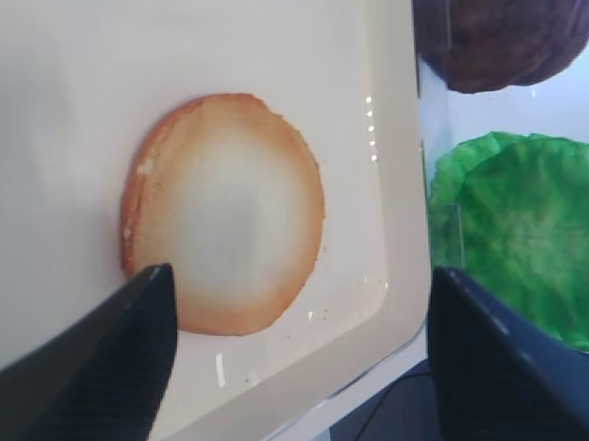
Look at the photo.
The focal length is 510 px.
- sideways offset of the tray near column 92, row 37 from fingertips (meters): left 0.072
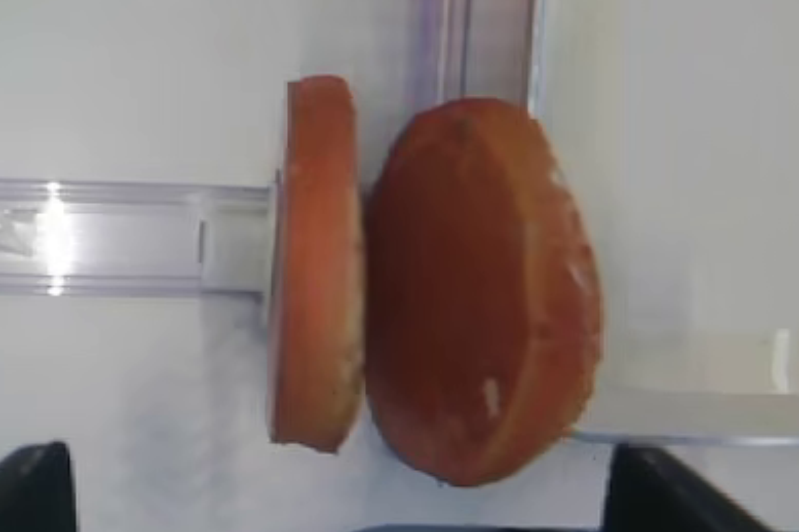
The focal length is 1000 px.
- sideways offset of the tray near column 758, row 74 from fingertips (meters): right 0.132
